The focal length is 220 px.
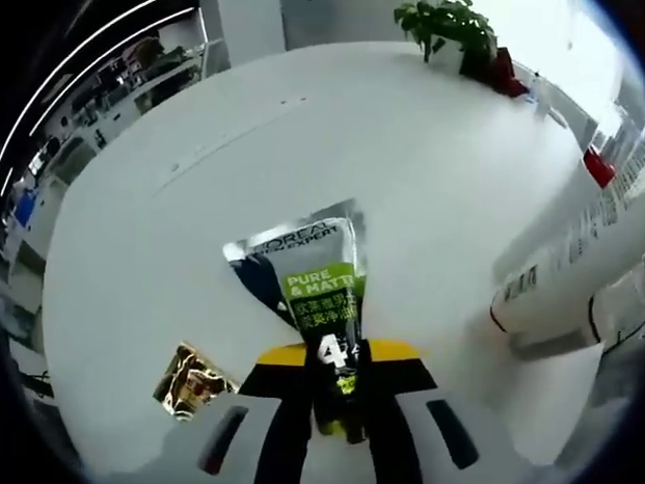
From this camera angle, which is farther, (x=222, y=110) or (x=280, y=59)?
(x=280, y=59)

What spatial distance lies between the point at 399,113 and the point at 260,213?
0.831 feet

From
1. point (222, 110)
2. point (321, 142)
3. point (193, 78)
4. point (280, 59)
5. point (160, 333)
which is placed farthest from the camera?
point (193, 78)

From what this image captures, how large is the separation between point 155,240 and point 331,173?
0.199 meters

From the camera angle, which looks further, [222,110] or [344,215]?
[222,110]

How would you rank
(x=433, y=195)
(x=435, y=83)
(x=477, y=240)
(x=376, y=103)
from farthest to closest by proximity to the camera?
(x=435, y=83) → (x=376, y=103) → (x=433, y=195) → (x=477, y=240)

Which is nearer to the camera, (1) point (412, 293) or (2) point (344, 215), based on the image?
(1) point (412, 293)

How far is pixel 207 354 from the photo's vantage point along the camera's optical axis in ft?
0.421

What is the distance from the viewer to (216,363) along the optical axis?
0.125 metres

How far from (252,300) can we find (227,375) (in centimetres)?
5.9

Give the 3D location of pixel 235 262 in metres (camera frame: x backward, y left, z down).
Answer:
(-0.157, 0.066, 0.015)

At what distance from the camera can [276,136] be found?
25.4 centimetres

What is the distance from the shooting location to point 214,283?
15.7 cm

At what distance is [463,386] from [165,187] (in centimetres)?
36.7

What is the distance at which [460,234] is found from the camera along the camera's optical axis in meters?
0.165

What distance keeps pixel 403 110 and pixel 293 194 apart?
23.7 cm

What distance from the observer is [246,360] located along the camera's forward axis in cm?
12.6

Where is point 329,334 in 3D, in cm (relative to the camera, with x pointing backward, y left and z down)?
(-9.9, -0.3, 4.5)

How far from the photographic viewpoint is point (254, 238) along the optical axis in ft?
0.559

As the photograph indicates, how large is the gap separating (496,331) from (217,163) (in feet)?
1.087

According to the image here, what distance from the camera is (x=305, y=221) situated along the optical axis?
0.176m

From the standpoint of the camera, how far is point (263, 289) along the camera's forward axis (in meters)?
0.138

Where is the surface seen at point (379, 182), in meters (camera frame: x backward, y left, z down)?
(-0.200, -0.054, -0.057)
